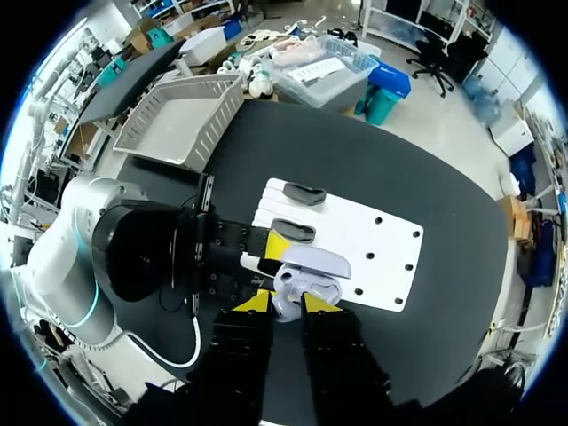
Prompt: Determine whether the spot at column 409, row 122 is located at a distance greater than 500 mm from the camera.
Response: yes

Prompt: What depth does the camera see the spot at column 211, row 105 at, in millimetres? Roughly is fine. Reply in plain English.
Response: About 386 mm.

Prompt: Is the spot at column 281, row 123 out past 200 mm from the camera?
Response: yes

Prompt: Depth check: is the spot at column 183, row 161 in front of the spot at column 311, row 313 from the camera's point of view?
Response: no

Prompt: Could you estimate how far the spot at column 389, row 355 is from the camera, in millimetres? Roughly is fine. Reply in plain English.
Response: About 249 mm from the camera.

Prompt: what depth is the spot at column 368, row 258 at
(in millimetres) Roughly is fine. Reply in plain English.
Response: About 279 mm.

